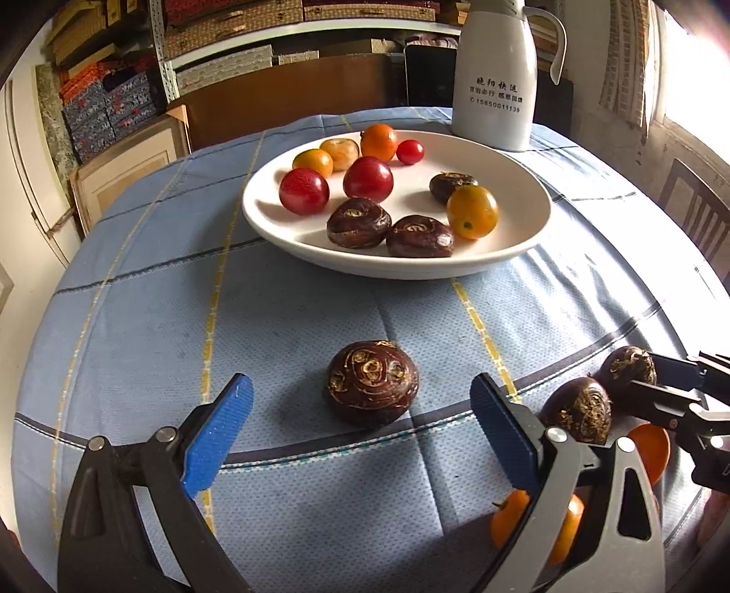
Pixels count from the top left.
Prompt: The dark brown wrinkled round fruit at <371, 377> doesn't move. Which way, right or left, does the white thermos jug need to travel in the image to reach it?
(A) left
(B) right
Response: A

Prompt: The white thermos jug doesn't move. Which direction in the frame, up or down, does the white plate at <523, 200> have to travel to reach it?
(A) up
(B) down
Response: A

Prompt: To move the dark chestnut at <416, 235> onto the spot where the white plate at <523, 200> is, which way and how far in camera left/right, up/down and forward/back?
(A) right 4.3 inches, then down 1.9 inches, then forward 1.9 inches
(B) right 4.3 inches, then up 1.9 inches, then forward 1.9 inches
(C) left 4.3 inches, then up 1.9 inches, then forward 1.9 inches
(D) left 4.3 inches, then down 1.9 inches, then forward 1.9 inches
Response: B

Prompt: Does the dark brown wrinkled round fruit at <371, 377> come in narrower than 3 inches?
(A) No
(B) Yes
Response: B

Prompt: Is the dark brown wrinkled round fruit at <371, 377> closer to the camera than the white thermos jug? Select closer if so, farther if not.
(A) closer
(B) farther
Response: A

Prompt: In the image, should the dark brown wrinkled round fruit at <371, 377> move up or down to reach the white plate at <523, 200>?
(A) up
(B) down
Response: A

